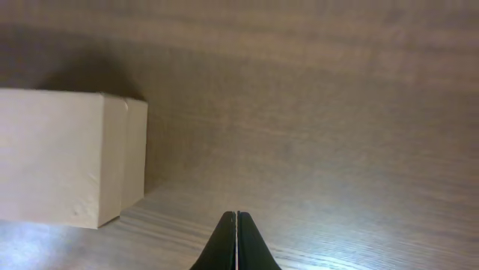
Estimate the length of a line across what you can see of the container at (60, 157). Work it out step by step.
Actual size ≈ 13.9 cm
Edge pixels: (68, 225), (74, 91)
Size in the image = √((74 - 68)² + (225 - 91)²) = 134 px
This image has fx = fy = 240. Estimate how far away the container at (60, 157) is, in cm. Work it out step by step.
Depth = focal length · actual size / size in the image = 240 · 13.9 / 134 = 24.9 cm
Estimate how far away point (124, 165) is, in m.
0.287
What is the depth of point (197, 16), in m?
0.337
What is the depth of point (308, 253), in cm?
32.8
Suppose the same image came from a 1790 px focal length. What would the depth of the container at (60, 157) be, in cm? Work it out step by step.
Depth = focal length · actual size / size in the image = 1790 · 13.9 / 134 = 185.7 cm
